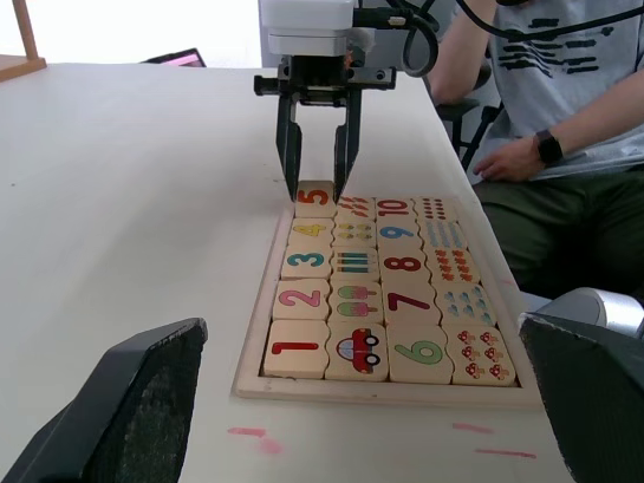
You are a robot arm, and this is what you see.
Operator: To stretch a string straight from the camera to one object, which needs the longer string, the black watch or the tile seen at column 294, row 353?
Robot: the black watch
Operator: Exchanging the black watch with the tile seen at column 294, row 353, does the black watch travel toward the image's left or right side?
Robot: left
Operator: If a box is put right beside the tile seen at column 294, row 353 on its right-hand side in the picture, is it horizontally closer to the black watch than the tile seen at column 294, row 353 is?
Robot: yes
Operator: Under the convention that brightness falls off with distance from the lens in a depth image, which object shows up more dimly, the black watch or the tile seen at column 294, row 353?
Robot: the black watch
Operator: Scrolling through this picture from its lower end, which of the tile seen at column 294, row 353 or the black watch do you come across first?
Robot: the tile
